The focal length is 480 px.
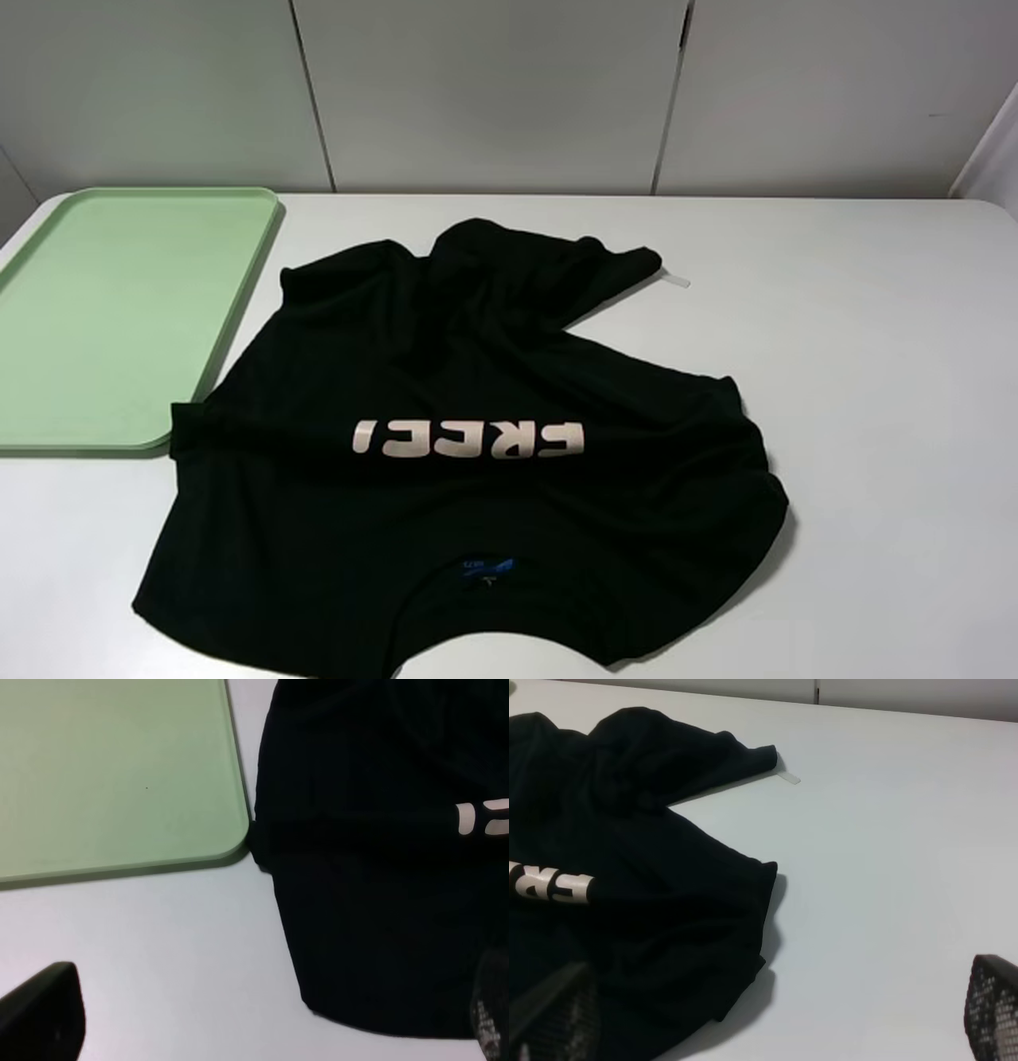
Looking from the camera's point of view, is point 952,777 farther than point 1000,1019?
Yes

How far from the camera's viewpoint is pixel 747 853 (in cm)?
50.7

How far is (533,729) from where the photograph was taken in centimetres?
56.5

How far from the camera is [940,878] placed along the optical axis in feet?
1.561

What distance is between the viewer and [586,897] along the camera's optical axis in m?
0.395

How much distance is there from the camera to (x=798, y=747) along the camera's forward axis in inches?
24.62

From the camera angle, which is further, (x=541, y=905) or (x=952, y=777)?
(x=952, y=777)

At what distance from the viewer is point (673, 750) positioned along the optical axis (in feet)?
1.791

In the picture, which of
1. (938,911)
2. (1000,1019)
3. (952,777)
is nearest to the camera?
(1000,1019)

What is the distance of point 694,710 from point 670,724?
145 millimetres

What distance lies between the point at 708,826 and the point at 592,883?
0.543 feet

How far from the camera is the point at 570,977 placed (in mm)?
108

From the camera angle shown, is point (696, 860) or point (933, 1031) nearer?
point (933, 1031)

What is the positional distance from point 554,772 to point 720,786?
7.17 inches

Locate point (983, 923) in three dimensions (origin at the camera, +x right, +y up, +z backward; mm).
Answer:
(197, -47, -439)

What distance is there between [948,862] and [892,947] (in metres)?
0.123

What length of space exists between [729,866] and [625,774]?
0.171 meters

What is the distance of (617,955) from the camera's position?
15.97 inches

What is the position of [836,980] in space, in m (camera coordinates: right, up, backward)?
(0.059, -0.092, -0.405)

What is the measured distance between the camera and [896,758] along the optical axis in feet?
1.981

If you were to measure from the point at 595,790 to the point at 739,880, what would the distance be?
0.201 m

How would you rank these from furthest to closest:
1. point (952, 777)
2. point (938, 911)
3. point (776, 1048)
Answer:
point (952, 777)
point (938, 911)
point (776, 1048)

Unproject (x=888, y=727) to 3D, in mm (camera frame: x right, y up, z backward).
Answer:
(164, 190, -649)
